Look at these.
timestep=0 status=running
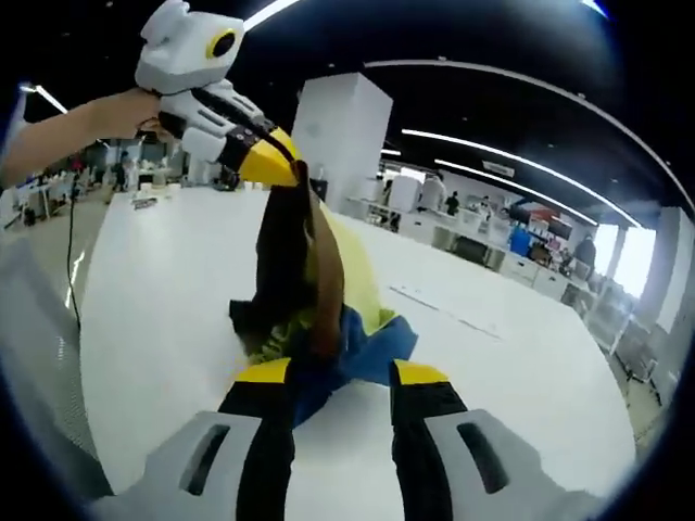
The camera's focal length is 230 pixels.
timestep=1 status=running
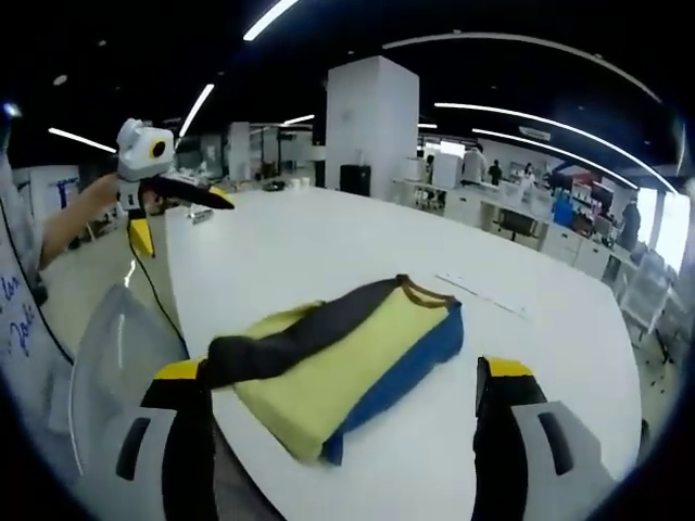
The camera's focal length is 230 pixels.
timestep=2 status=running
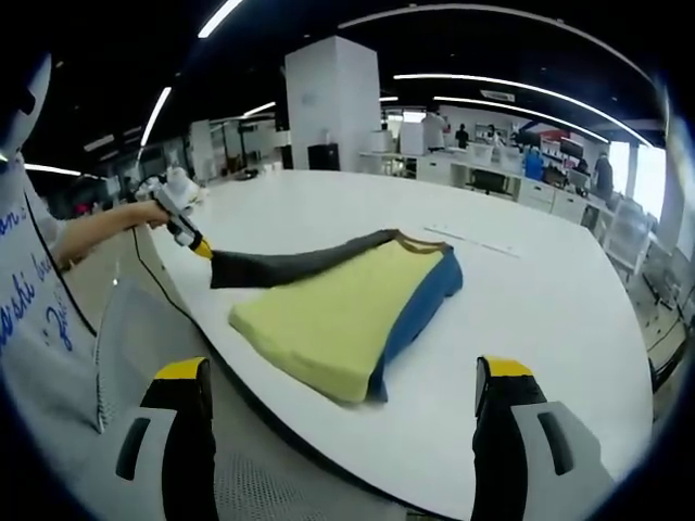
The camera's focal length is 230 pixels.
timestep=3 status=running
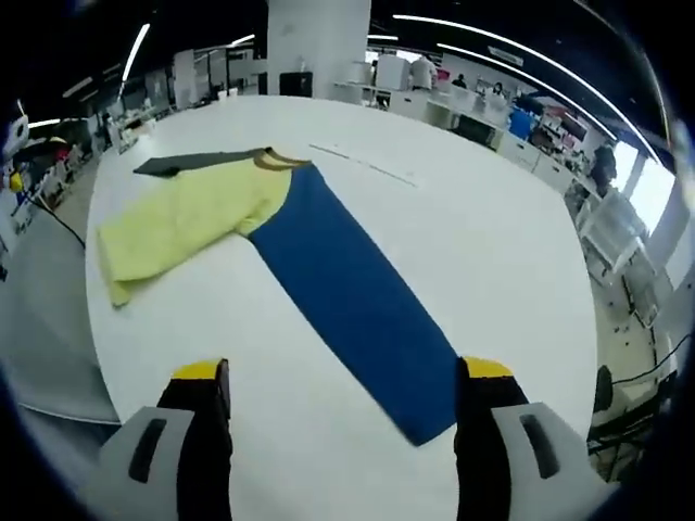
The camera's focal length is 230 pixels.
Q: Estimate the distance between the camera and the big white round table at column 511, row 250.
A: 0.31 metres.
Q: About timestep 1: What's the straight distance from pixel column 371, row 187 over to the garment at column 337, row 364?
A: 2.95 metres.
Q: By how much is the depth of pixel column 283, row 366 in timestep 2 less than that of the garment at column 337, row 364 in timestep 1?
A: 0.05 metres.
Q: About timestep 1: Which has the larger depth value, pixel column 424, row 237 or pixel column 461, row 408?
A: Pixel column 424, row 237.
